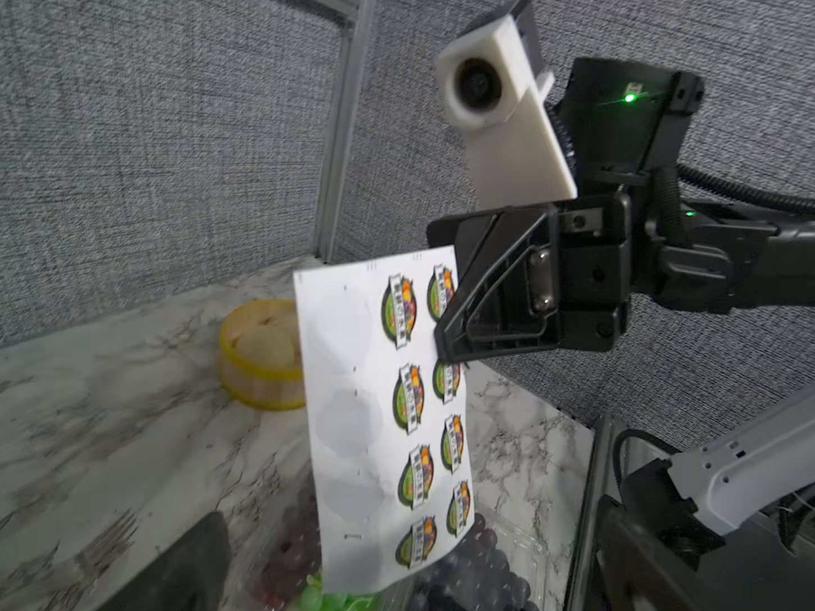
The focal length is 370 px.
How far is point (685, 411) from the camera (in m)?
0.641
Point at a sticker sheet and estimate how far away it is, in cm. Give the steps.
Pixel: (385, 399)
Opposite edges: (373, 260), (404, 577)
Apparent span = √((404 - 373)² + (577 - 260)²) = 319 px
Real span ≈ 9.9 cm
Depth = focal length · real span / apparent span = 370 · 9.9 / 319 = 11.5 cm
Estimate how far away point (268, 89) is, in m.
0.619
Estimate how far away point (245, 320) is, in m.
0.526
